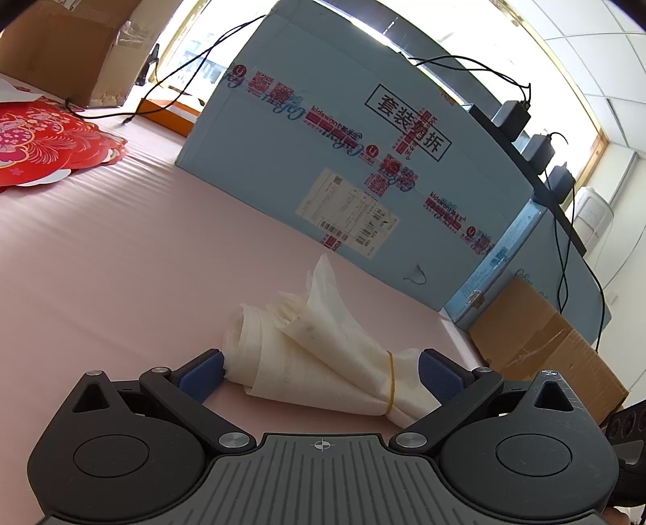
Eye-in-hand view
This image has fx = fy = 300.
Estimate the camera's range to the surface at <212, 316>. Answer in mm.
182
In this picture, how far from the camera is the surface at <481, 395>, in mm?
76
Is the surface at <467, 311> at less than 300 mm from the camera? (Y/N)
N
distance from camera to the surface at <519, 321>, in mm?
394
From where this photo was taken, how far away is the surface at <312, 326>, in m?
0.146
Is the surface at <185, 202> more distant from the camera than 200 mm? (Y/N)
Y
